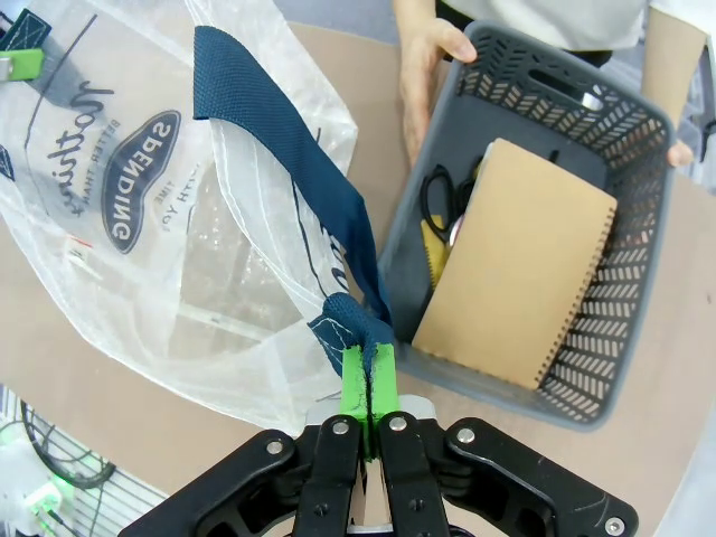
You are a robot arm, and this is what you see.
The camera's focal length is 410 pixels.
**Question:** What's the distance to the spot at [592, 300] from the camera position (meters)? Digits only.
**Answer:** 0.373

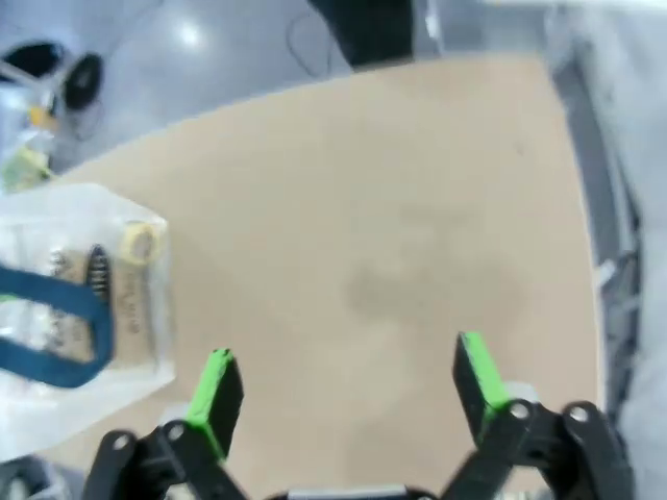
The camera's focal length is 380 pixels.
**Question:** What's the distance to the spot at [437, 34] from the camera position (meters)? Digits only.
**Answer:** 1.184

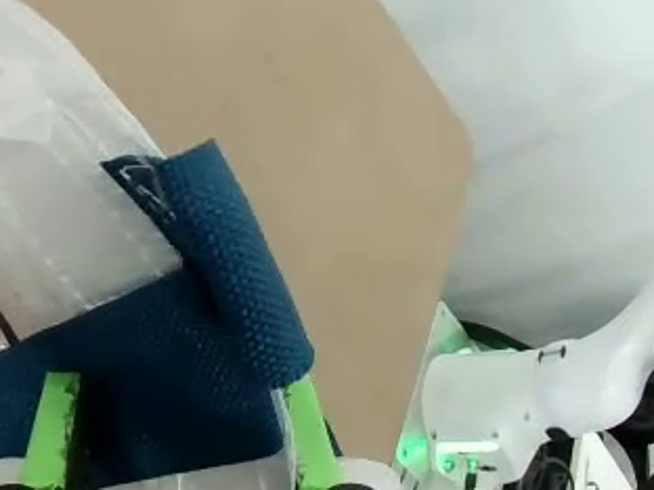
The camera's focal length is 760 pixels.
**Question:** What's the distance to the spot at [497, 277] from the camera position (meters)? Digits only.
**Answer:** 1.718

